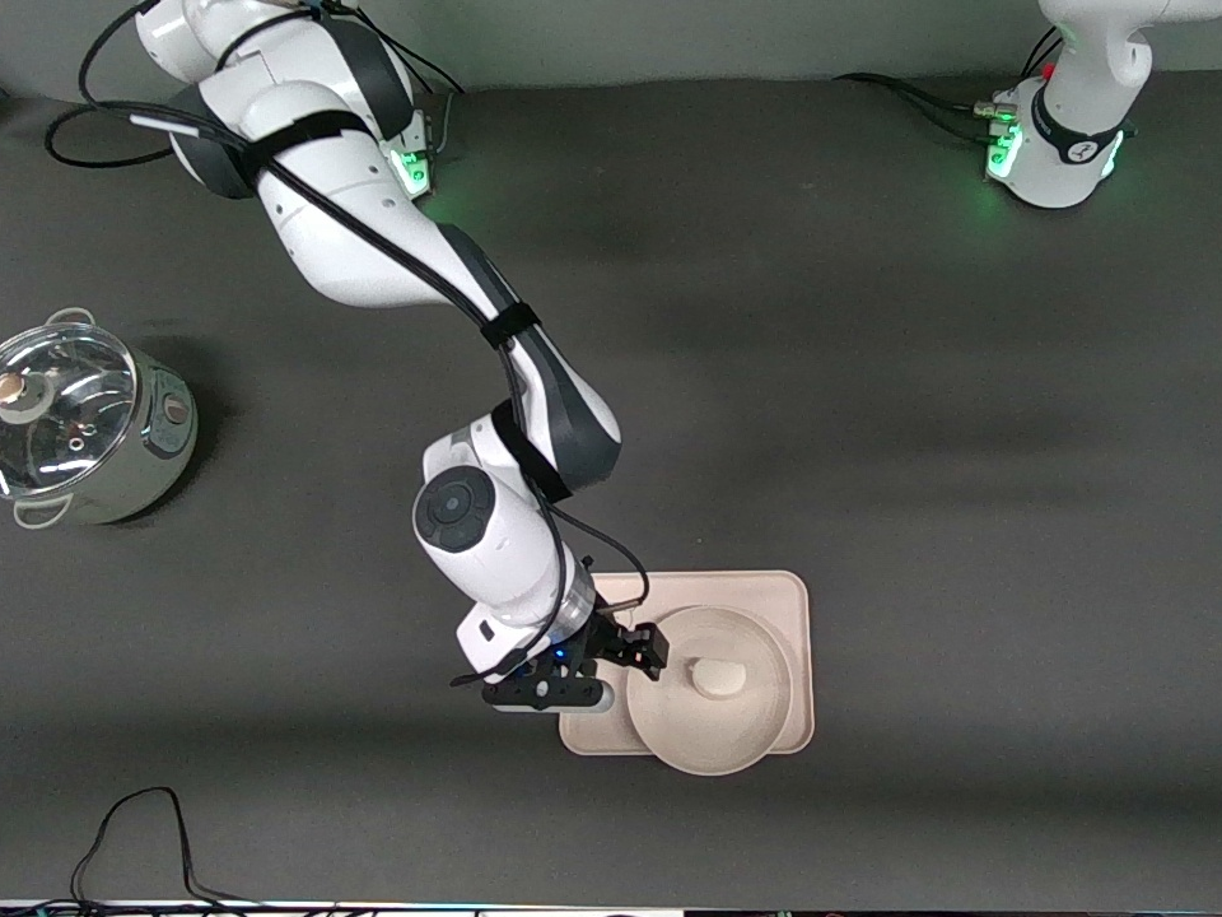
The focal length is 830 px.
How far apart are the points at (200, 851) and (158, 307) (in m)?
0.77
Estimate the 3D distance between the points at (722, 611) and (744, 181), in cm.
65.1
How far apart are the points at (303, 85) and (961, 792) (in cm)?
96.6
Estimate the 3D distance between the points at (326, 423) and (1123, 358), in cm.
110.2
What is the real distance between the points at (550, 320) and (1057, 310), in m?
0.72
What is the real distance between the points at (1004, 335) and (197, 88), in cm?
97.8
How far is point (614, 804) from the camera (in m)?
0.97
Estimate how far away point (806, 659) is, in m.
1.01
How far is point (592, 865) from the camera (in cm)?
94.9
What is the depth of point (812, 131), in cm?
128.1
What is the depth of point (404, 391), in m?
1.17
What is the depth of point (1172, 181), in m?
1.23
